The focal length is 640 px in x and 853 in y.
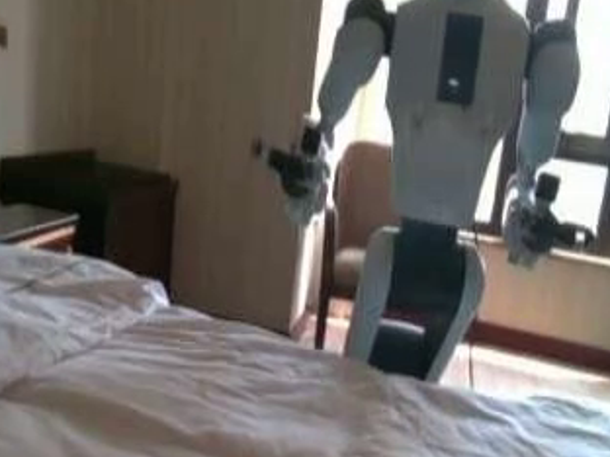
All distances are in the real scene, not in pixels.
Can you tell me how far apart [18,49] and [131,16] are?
2.425 ft

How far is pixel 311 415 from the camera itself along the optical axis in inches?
40.72

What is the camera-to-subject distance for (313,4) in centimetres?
316.1

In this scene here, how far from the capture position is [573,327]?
402.9cm

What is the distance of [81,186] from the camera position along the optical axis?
8.337 feet

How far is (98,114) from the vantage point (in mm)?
3283

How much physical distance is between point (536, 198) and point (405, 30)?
0.396m

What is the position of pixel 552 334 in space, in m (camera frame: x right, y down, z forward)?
(1.503, 0.503, 4.049)

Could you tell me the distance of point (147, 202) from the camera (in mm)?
2877

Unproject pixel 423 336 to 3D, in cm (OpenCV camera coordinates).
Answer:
(28.4, 20.2, 157.5)

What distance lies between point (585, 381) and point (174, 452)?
347.4cm

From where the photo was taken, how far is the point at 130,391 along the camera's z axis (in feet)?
3.139

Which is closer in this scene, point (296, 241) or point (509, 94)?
point (509, 94)

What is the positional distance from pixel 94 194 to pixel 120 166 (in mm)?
759

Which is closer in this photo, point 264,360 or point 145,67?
point 264,360

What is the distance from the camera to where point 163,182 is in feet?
10.076

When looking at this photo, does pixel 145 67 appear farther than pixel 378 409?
Yes

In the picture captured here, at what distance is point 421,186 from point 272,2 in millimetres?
1891

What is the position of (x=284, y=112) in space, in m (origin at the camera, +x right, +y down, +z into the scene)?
(-0.111, -0.418, 3.190)

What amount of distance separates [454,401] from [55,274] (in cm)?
81.4

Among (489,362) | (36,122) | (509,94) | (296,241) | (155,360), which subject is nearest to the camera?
(155,360)

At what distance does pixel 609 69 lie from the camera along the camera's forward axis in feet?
13.235

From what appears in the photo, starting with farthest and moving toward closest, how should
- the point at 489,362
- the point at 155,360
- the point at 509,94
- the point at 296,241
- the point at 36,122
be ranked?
1. the point at 489,362
2. the point at 296,241
3. the point at 36,122
4. the point at 509,94
5. the point at 155,360
